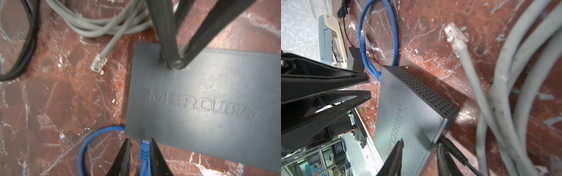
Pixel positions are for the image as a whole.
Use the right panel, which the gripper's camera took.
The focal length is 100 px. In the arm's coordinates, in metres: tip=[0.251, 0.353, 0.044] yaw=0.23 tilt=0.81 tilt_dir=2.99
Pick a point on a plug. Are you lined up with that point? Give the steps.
Plug: pixel (363, 39)
Where the gripper would land if lowered straight down: (421, 141)
Error right in the picture: about -0.156 m
Error up in the picture: about 0.118 m
Picture right, in the arm's axes = (cos(yaw), sin(yaw)) = (cos(0.23), sin(0.23)) = (0.974, 0.228)
Picture up, in the arm's axes = (-sin(yaw), cos(yaw)) = (-0.228, 0.974)
Move = error right * picture right + error up * picture up = -0.156 * (0.974, 0.228) + 0.118 * (-0.228, 0.974) = (-0.179, 0.079) m
Goal = tip + move = (0.251, 0.353) + (-0.179, 0.079) = (0.072, 0.432) m
Distance to move = sqrt((-0.179)^2 + 0.079^2) = 0.196 m
Lined up (within 0.02 m)? 0.196 >= 0.02, so no
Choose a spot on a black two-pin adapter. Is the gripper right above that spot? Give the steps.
Black two-pin adapter: pixel (355, 61)
Where the gripper would land if lowered straight down: (421, 141)
Error right in the picture: about -0.188 m
Error up in the picture: about 0.081 m
Picture right, in the arm's axes = (cos(yaw), sin(yaw)) = (cos(0.23), sin(0.23)) = (0.974, 0.228)
Picture up, in the arm's axes = (-sin(yaw), cos(yaw)) = (-0.228, 0.974)
Move = error right * picture right + error up * picture up = -0.188 * (0.974, 0.228) + 0.081 * (-0.228, 0.974) = (-0.202, 0.036) m
Goal = tip + move = (0.251, 0.353) + (-0.202, 0.036) = (0.049, 0.389) m
Distance to move = sqrt((-0.202)^2 + 0.036^2) = 0.205 m
Lined up (within 0.02 m)? 0.205 >= 0.02, so no
